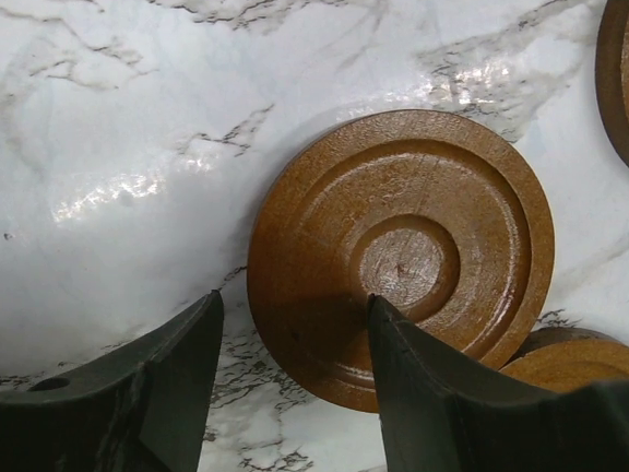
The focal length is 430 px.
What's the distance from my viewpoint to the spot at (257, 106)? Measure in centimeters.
14.0 cm
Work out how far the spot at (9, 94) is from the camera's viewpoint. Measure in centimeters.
13.0 cm
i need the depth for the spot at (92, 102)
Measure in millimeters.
133 mm
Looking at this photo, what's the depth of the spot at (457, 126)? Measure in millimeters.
140 mm
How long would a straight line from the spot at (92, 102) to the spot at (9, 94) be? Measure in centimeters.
2.4 cm
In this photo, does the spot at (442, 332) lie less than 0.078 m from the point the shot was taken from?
no
